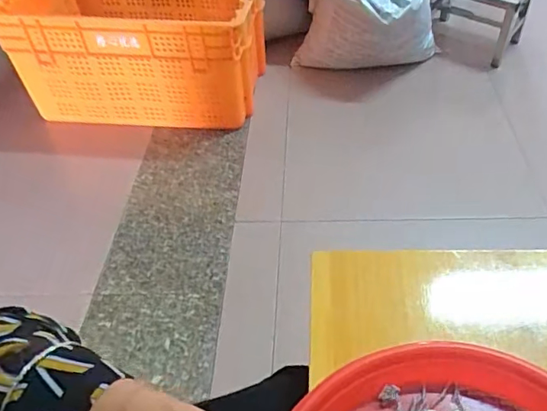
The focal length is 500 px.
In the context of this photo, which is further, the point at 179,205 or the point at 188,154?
the point at 188,154

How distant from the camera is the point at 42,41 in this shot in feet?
3.825

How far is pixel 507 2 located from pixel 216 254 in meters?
1.165

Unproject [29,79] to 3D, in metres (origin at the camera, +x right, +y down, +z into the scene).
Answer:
(-0.586, -0.308, 1.271)

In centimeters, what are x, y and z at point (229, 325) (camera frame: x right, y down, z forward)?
(-8.4, 23.5, 103.5)

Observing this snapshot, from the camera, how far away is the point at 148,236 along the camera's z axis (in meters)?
1.126

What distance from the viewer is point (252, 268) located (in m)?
1.082

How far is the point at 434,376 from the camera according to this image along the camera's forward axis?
33.3 cm

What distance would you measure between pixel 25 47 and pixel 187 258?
621 mm

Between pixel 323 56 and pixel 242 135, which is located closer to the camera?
pixel 242 135

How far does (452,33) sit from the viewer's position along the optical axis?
169.4cm

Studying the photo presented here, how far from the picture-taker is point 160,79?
121.2 centimetres

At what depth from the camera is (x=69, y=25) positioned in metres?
1.124

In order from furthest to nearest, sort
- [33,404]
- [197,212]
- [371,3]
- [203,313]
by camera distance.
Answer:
[371,3] > [197,212] > [203,313] > [33,404]

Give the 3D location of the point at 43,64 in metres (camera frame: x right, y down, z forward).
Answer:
(-0.533, -0.333, 1.221)

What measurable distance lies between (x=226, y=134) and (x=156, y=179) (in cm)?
22.5

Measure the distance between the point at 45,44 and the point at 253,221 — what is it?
61.8 centimetres

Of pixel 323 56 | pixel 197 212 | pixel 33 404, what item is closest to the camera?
pixel 33 404

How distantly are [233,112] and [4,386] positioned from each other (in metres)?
1.025

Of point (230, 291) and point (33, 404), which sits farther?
point (230, 291)

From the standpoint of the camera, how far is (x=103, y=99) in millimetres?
1291

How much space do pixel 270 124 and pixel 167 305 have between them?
79.9cm

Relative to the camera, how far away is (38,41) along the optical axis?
45.99 inches
